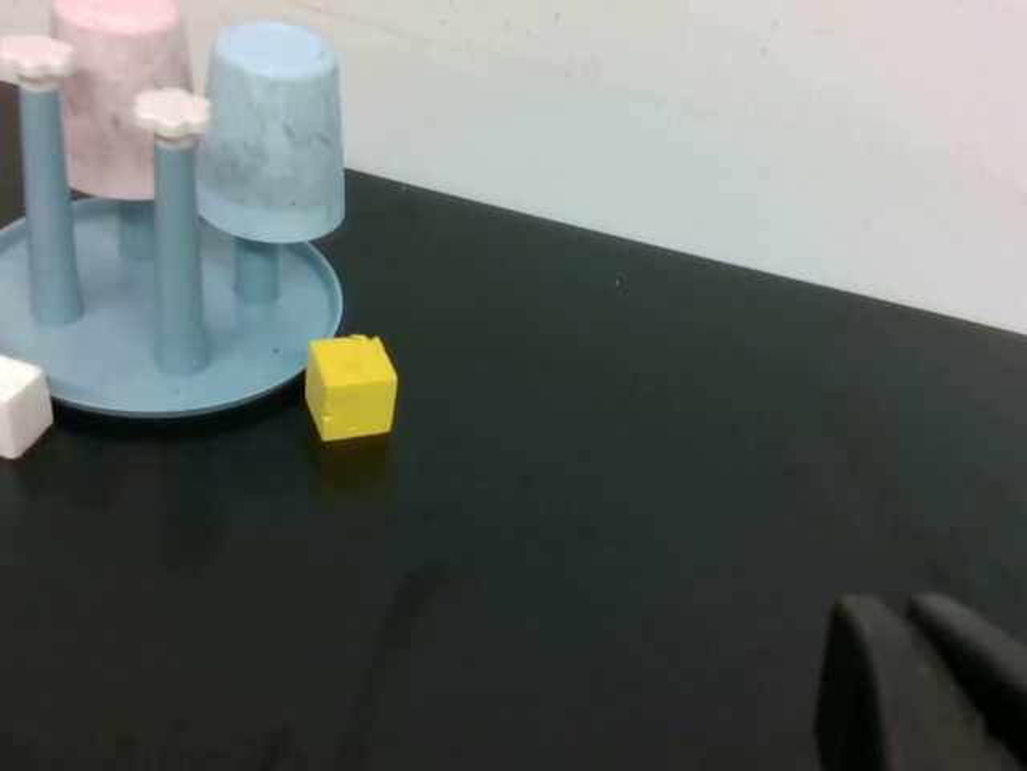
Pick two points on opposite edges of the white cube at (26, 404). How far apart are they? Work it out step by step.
Real size ≈ 3.1 cm
Endpoints: (26, 363), (26, 450)
Size in pixels = 450 − 363 = 87 px
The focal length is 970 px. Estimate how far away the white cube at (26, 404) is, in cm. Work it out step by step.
Depth = focal length × real size / size in pixels = 970 × 3.1 / 87 = 34.6 cm
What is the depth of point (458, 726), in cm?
30.0
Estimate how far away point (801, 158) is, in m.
0.499
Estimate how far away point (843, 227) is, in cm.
51.6
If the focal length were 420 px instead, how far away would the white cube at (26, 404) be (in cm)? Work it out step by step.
Depth = focal length × real size / size in pixels = 420 × 3.1 / 87 = 15.0 cm
